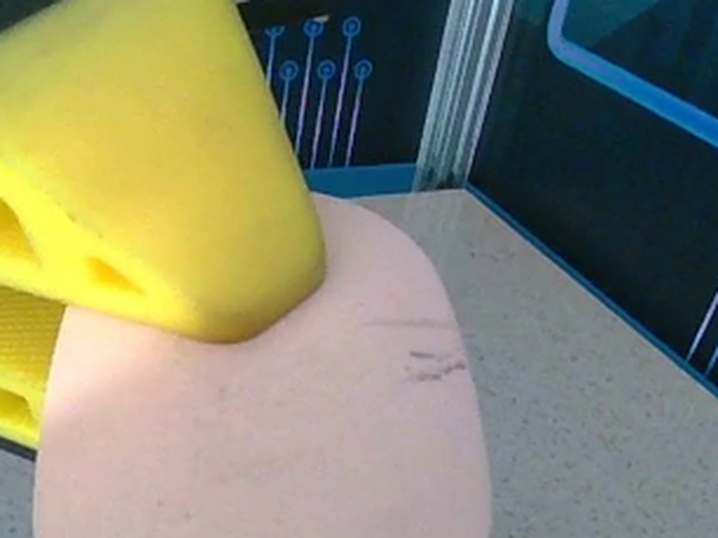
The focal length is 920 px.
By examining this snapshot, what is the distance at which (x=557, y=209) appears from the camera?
2.653 ft

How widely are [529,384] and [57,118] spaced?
556mm

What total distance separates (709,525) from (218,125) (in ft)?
1.68

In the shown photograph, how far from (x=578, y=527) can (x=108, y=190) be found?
470mm

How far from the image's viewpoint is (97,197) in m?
0.08

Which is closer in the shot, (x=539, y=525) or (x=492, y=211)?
(x=539, y=525)

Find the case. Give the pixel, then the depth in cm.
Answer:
[265,506], 7.4 cm

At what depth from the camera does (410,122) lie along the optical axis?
89.5 centimetres

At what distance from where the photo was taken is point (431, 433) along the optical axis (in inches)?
3.15

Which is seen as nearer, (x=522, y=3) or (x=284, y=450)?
(x=284, y=450)

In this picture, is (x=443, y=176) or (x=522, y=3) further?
(x=443, y=176)

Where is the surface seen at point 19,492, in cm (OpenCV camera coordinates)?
(-17.2, 11.3, 45.0)

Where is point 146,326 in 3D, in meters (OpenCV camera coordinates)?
(-0.020, 0.005, 0.086)

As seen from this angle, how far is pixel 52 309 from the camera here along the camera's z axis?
0.12 m

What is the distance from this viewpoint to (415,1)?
2.711 feet

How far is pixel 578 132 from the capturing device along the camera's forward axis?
30.59 inches

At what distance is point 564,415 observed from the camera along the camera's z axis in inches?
23.23

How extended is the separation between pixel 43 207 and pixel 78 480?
24mm
